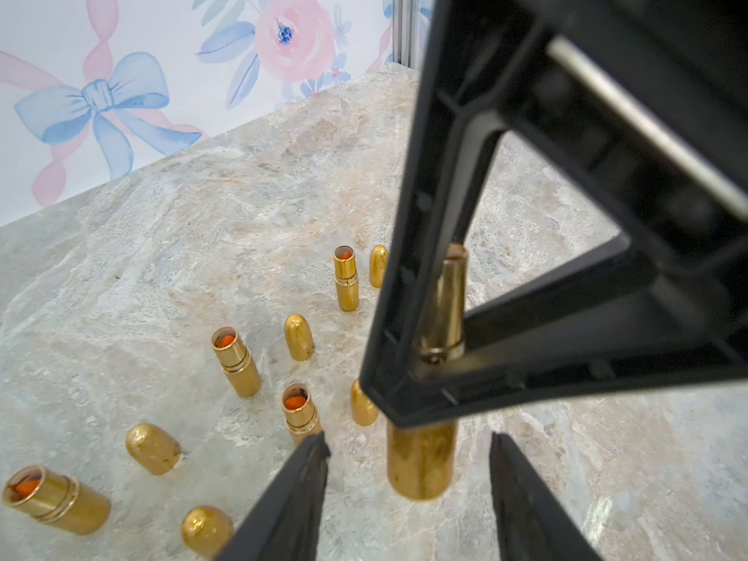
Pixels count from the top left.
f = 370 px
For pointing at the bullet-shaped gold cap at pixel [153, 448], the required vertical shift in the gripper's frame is down.
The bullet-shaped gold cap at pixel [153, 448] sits 0.21 metres from the gripper's fingertips.
